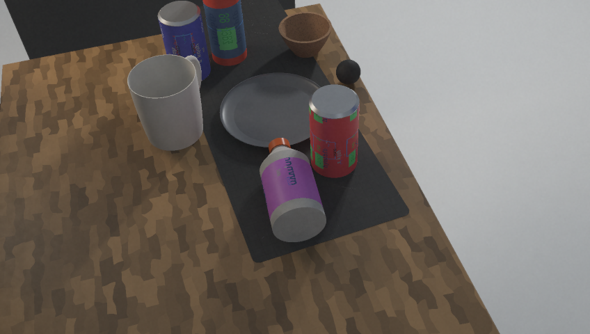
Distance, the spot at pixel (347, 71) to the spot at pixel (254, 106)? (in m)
Approx. 0.157 m.
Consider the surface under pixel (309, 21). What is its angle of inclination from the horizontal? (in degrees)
Approx. 68°.
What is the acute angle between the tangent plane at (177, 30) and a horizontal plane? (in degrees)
Approx. 90°.
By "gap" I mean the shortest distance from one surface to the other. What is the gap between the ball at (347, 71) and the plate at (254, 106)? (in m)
Approx. 0.033 m.
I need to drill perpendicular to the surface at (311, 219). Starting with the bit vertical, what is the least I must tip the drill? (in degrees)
Approx. 90°.
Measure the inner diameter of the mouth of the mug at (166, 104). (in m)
Approx. 0.094 m.
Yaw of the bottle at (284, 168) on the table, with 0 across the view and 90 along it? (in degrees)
Approx. 79°.
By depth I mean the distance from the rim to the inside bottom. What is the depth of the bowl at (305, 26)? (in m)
Approx. 0.044 m.
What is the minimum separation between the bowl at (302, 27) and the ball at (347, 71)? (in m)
Approx. 0.051 m.
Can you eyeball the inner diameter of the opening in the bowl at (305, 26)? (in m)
Approx. 0.080 m.
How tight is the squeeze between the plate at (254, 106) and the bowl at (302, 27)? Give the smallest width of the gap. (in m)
Approx. 0.047 m.
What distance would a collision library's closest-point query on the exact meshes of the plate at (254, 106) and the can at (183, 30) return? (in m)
Approx. 0.061 m.
